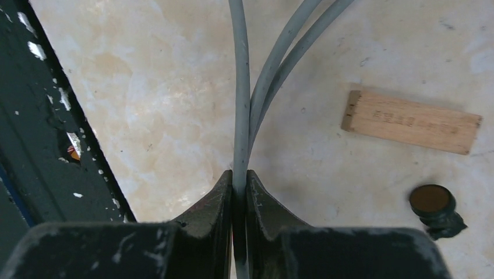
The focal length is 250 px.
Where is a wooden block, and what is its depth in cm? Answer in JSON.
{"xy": [381, 116], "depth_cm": 14.7}
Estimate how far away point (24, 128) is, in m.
0.162
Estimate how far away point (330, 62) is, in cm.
15.4
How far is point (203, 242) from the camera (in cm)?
4.6
